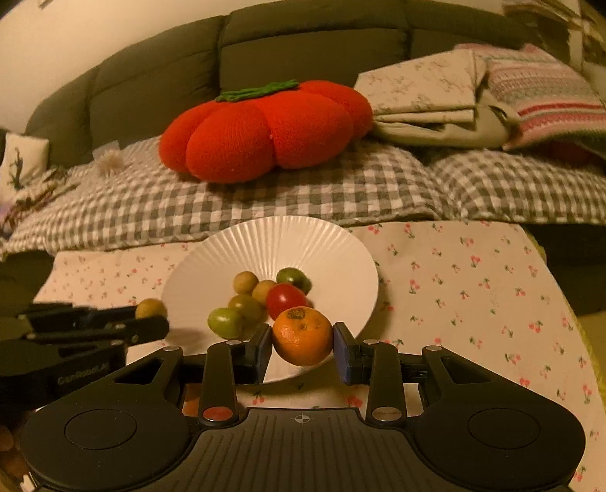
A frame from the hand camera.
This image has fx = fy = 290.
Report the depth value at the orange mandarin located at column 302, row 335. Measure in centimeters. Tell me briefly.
12.1 centimetres or so.
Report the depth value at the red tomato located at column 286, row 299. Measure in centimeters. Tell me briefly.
25.2 centimetres or so.
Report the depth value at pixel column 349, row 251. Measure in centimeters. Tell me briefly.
29.1 centimetres or so.
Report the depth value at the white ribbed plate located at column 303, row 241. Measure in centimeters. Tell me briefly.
32.4 centimetres or so.
